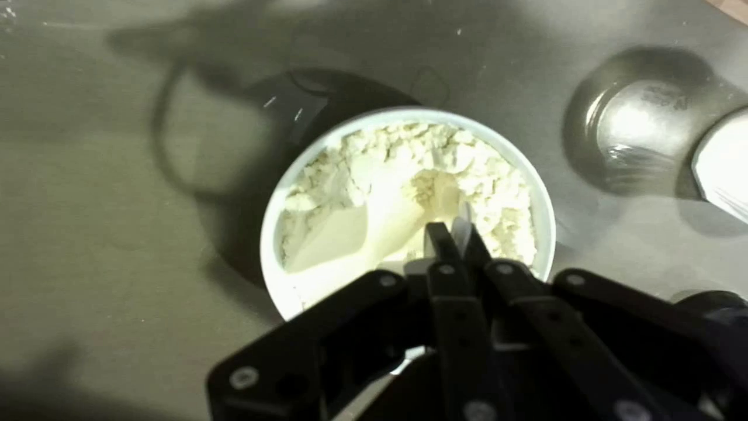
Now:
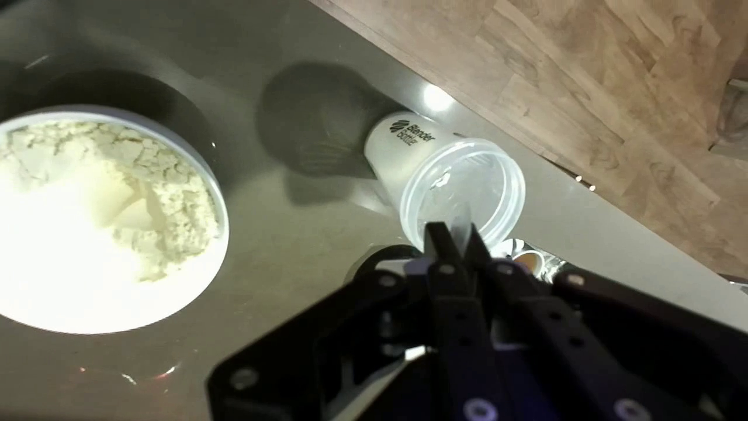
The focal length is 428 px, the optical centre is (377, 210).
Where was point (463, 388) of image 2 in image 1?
on the gripper
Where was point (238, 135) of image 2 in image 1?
[538, 144]
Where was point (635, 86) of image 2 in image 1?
out of view
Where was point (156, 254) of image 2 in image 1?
hidden
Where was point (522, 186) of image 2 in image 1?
out of view
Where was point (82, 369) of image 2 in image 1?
hidden
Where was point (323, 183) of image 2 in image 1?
[631, 205]
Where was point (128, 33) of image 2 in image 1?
[439, 27]
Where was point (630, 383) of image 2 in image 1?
on the gripper
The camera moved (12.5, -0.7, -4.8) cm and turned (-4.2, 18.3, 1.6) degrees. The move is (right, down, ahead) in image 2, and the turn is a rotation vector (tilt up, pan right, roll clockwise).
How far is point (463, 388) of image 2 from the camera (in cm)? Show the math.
Match in image 1: it moves with the camera, so can't triangulate
Depth by eye ~ 7.3 cm
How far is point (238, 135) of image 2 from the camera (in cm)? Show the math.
Match in image 1: (538, 144)
Lens distortion: small
Without the rotation = (538, 144) rotated by (4.2, -18.3, -1.6) degrees = (393, 114)
Disparity in x = 393 - 238 = 155 px
Pixels from centre = 393 - 377 = 16 px
Depth = (focal length * move right - pixels from centre * move ahead) / disparity = (428 * 12.5 - 16 * (-4.8)) / 155 = (5350 - (-76.8)) / 155 = 5426.8 / 155 = 35.0 cm
